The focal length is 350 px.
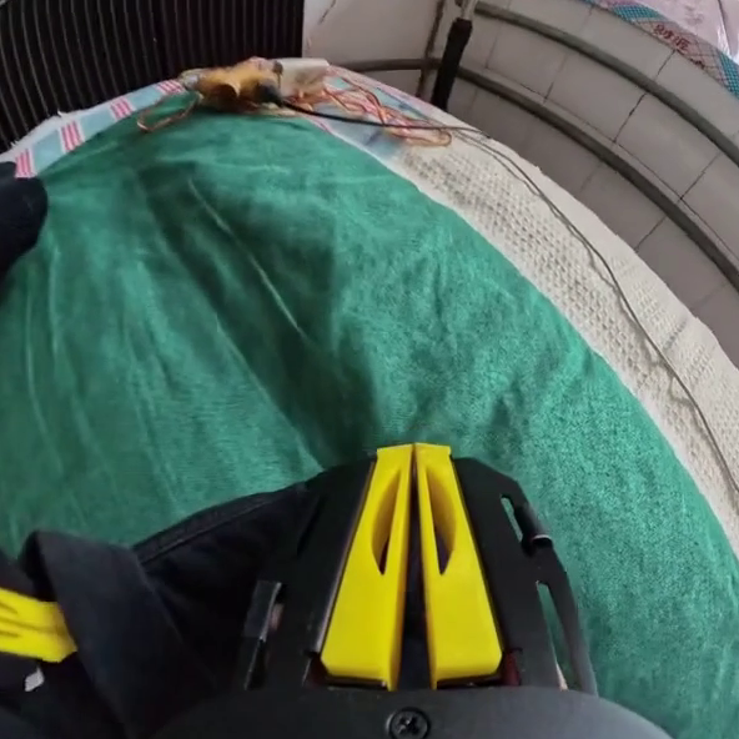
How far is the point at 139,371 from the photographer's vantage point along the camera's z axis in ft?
0.65

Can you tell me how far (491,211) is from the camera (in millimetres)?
290

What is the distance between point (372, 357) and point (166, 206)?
241mm

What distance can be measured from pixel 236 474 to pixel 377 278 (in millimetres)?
135

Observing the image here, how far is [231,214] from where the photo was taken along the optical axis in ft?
0.81

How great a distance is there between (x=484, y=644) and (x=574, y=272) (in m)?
0.30

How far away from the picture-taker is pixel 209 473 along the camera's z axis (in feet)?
0.55

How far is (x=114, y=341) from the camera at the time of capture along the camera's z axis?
0.21 metres

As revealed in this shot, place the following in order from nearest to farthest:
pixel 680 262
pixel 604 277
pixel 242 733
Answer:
pixel 242 733 < pixel 604 277 < pixel 680 262

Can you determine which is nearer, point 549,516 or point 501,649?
point 501,649

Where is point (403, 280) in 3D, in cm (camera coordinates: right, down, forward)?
(2.0, -5.5, 21.4)

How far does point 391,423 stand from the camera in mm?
174

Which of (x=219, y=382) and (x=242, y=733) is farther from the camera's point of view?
(x=219, y=382)

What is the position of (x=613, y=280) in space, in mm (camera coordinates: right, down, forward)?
(213, -93, 269)

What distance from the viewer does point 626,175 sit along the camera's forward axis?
63.2cm

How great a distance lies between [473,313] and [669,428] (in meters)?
0.17

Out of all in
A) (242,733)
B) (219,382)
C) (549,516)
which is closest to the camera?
(242,733)

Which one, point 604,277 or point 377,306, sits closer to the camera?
point 377,306

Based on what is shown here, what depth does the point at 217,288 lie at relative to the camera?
0.23m

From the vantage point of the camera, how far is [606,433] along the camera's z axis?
0.577 ft

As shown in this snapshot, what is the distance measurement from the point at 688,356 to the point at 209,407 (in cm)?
38.5

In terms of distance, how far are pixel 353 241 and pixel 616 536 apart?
237 mm

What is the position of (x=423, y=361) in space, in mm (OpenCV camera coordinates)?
(29, -5, 189)
